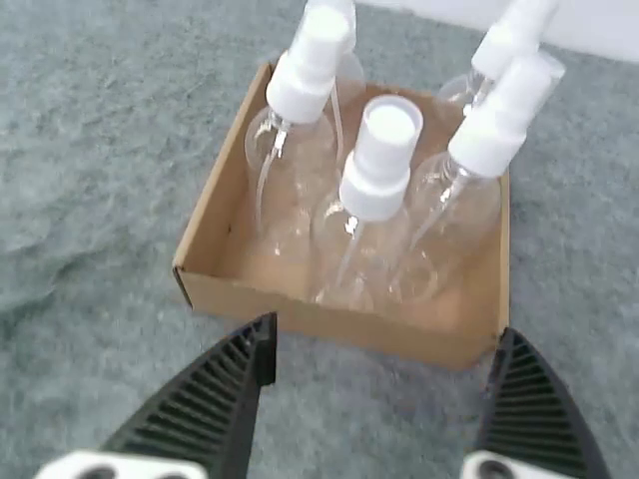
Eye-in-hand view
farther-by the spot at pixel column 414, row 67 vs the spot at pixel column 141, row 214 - 10.4cm
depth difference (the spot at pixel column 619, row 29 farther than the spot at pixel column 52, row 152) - 9.3cm
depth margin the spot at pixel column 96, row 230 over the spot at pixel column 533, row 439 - 20.0cm
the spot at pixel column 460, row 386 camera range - 23.9cm
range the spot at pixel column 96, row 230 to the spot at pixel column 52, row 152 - 7.6cm
